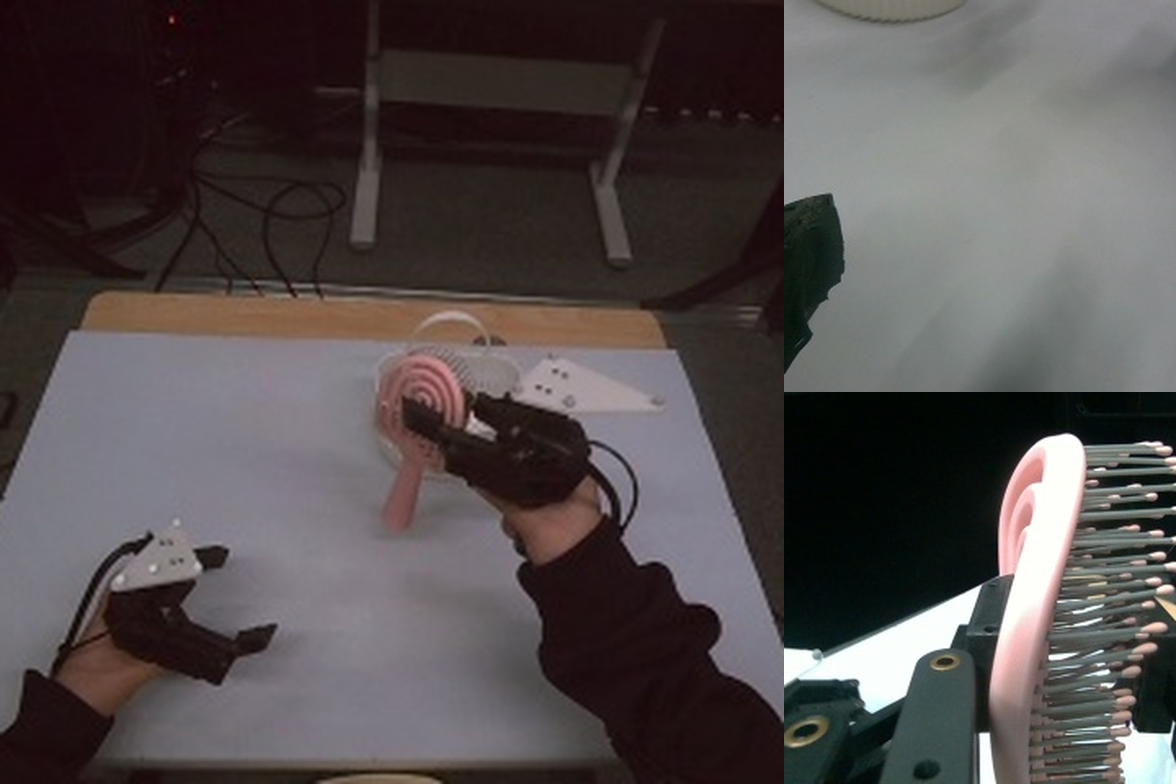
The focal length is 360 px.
The estimated distance from the hairbrush at [1039, 588] to the point at [972, 462] is 124.5 cm.
The camera's distance to the point at [1157, 644] comes out to 7.3 cm.
The range from the camera to the point at [972, 462] is 123.1 cm.
Given the hairbrush at [1039, 588] and the point at [941, 460], the farther one from the lens is the point at [941, 460].
The camera is separated from the point at [1130, 637] by 7.3 cm.
